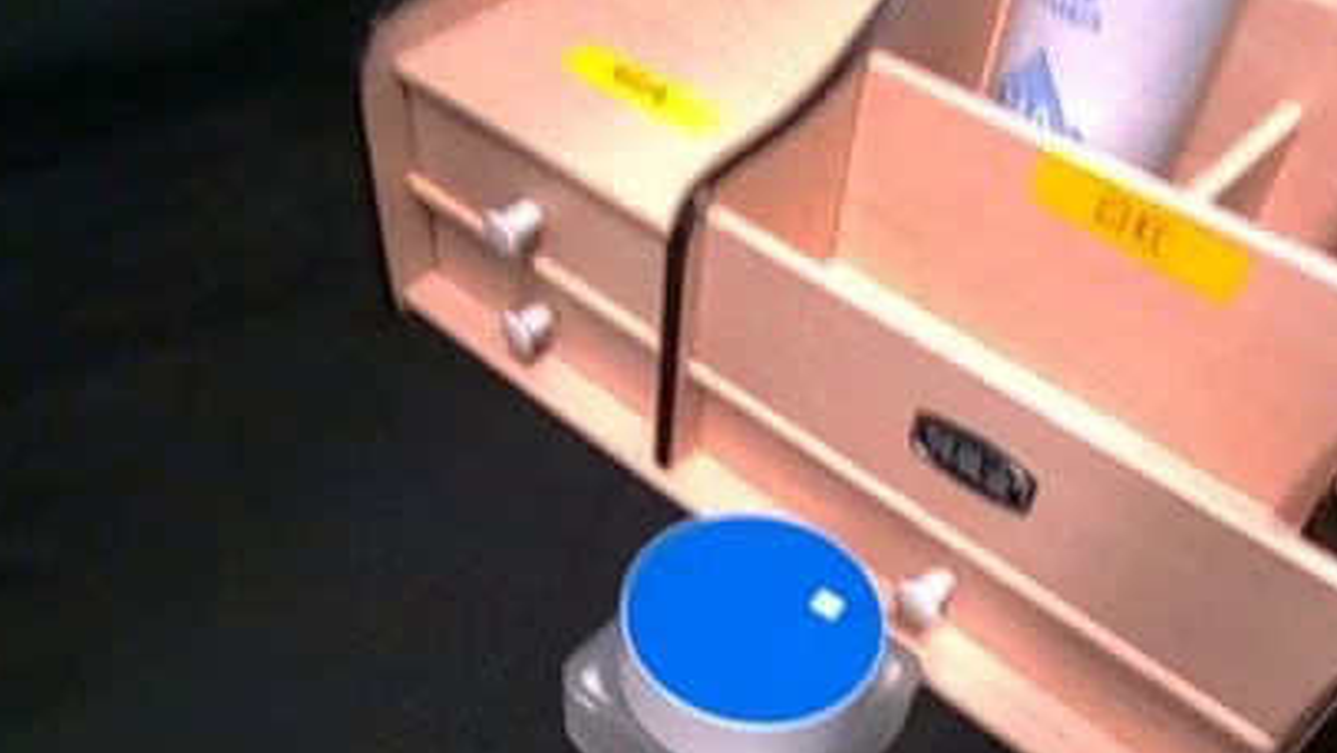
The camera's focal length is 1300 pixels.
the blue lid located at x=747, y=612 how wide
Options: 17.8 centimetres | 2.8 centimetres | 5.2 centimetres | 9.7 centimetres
5.2 centimetres
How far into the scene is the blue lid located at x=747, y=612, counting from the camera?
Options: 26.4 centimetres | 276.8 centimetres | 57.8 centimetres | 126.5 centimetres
26.4 centimetres
